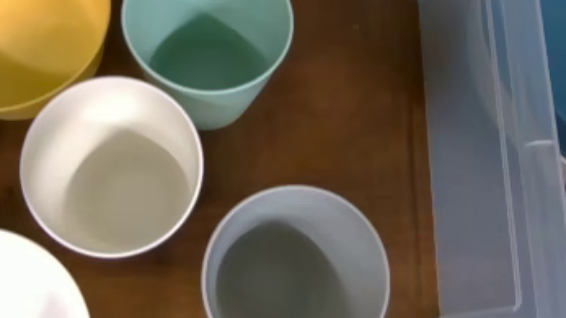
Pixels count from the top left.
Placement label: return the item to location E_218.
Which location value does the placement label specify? E_218
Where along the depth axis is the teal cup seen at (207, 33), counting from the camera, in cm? 30.9 centimeters
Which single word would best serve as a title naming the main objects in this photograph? Cups
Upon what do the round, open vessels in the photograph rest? A brown, wood-like surface
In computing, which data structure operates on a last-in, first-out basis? A stack
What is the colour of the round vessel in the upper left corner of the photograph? Yellow
